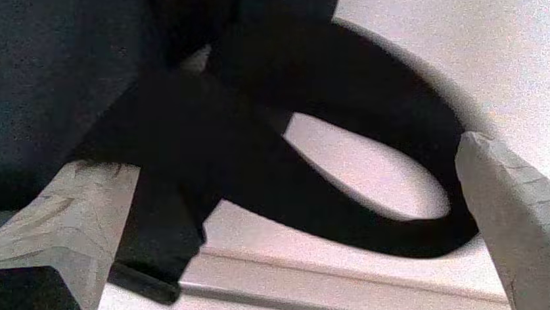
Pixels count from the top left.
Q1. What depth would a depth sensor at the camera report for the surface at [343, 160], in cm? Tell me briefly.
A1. Looks like 27.6 centimeters.

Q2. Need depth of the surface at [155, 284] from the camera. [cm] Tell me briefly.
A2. Depth: 26.3 centimeters.

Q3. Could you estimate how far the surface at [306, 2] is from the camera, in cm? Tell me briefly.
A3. The camera is 21.9 centimeters from the surface at [306, 2].

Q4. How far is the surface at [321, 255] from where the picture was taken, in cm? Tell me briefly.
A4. Approximately 28.1 centimeters.

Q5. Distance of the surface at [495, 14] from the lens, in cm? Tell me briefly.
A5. Roughly 27.5 centimeters.

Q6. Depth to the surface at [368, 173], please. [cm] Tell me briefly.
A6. It's 27.9 centimeters away.

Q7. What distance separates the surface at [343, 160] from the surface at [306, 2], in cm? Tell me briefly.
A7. 10.4 centimeters or so.

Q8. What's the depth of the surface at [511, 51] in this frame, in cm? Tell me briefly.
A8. About 27.8 centimeters.

